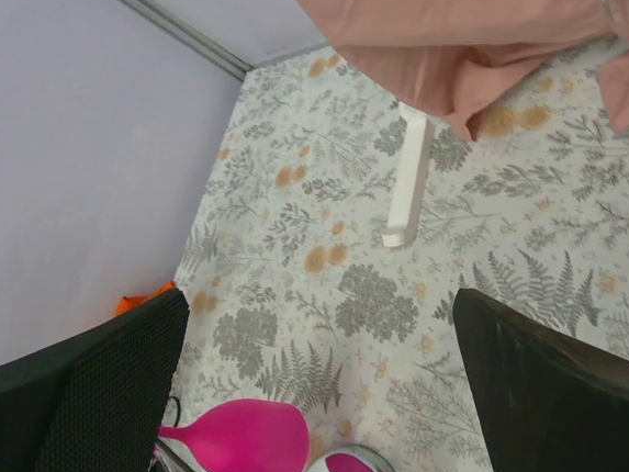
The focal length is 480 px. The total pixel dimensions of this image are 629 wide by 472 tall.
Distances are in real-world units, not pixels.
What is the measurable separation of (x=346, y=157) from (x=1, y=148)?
0.553 m

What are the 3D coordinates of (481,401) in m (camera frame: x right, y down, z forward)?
(0.044, 0.043, 0.123)

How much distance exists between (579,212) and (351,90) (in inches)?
15.78

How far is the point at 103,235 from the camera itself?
2.871 feet

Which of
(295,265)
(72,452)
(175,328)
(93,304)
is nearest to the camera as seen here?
(72,452)

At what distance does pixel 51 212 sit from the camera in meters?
0.815

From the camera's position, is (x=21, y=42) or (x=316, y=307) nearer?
(x=316, y=307)

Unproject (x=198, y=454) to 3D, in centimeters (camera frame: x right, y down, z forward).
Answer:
(-10.3, 19.5, 42.3)

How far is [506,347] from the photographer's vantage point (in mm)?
105

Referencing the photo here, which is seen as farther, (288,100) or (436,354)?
(288,100)

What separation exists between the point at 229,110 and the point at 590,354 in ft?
3.301

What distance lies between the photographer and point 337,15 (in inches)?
15.86

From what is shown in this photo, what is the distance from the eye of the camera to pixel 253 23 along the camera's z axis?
33.38 inches

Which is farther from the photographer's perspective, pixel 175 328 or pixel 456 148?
pixel 456 148

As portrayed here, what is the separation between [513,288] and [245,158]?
22.33 inches

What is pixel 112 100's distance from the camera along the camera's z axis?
86.7 centimetres

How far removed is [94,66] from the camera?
84.2 centimetres

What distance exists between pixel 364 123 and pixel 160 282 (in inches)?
21.06

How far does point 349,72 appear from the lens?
0.736 meters

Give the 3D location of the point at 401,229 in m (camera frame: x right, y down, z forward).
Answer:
(0.098, -0.007, 0.534)

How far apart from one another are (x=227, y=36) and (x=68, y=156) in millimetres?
371

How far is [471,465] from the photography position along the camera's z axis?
417mm

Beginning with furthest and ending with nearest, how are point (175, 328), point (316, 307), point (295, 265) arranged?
1. point (295, 265)
2. point (316, 307)
3. point (175, 328)
